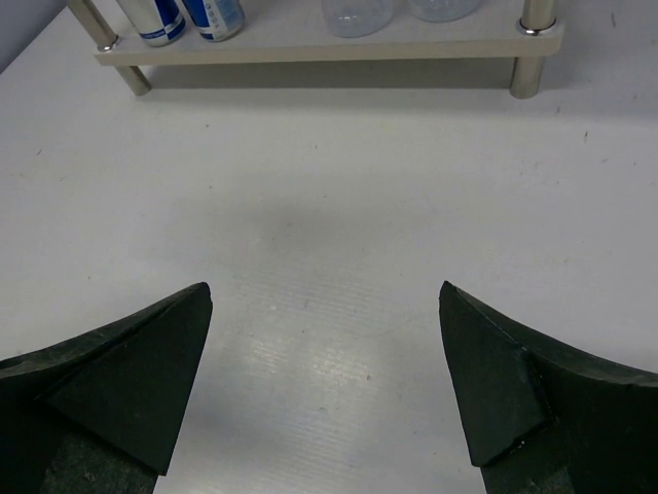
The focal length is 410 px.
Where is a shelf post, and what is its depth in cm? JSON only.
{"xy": [138, 81], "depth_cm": 50.8}
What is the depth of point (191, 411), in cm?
29.5
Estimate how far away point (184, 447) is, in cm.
28.3
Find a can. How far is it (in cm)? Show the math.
Position in the image: (218, 20)
Endpoints: (192, 20), (244, 20)
Apparent size = 244 - 192 = 52 px
Actual size ~ 5.1 cm
Distance from the camera = focal length * actual size / apparent size = 410 * 5.1 / 52 = 40.2 cm
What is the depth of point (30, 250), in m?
0.42
